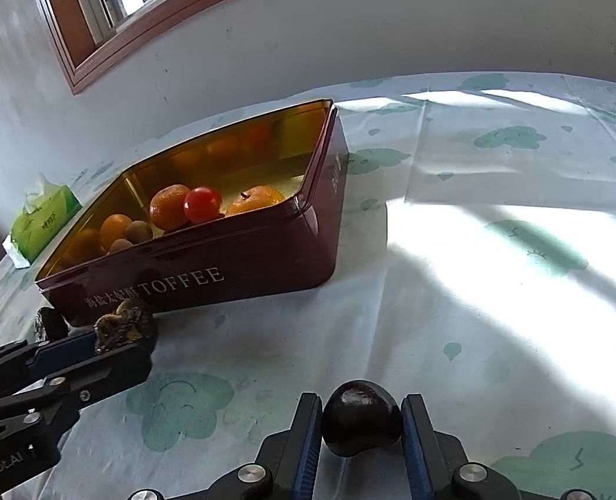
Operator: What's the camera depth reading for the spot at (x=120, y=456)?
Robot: 0.142 m
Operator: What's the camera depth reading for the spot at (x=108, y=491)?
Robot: 0.127 m
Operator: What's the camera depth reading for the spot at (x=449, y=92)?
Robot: 0.381 m
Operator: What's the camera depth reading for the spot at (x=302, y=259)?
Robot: 0.176 m
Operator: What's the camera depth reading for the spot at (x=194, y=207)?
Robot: 0.270 m
